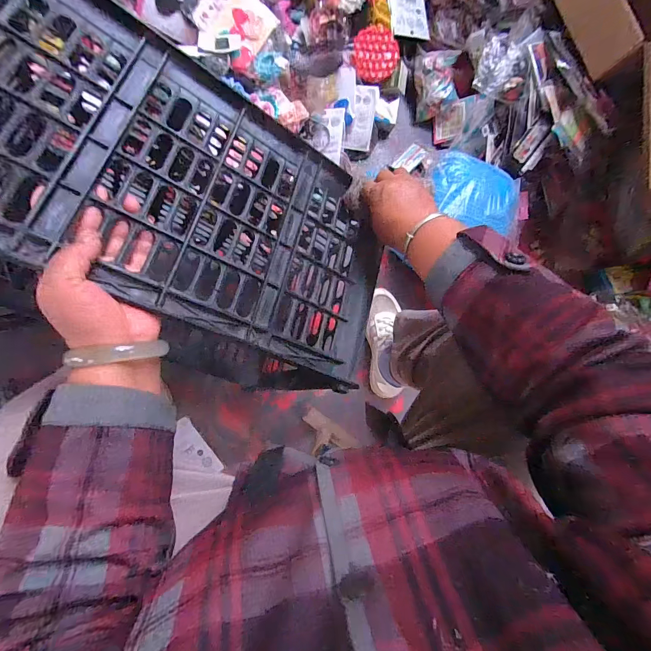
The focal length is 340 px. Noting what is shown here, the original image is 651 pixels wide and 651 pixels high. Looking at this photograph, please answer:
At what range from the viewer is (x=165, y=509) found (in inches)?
11.18

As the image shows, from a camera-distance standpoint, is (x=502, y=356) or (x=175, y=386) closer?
(x=502, y=356)

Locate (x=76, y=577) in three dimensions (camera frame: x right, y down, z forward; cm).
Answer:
(-16.1, 16.3, 22.0)

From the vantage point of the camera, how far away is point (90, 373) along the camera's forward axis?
0.261m

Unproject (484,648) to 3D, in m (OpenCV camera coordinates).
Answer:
(0.068, 0.137, 0.144)

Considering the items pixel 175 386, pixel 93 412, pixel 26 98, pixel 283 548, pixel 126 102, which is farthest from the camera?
pixel 175 386

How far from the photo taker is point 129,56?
0.333 m

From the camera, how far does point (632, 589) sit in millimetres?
133

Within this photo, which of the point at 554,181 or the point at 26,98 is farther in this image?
the point at 554,181

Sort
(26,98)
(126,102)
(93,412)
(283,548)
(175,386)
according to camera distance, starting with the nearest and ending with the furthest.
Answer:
(283,548)
(93,412)
(26,98)
(126,102)
(175,386)

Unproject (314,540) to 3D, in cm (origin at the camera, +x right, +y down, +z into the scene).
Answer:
(-0.7, 13.3, 21.1)

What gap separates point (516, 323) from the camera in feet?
0.942

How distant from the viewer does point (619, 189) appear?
33.40 inches

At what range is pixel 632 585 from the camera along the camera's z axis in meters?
0.134

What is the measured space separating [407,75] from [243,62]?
0.370 m

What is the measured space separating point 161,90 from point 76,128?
3.86 inches

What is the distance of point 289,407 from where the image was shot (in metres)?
0.772

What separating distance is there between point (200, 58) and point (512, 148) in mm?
661

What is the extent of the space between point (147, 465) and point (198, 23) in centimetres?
86.9

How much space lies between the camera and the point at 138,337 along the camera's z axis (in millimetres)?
286

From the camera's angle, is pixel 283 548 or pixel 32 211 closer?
pixel 283 548

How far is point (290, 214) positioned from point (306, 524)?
12.69 inches

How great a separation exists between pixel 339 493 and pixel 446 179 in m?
0.629
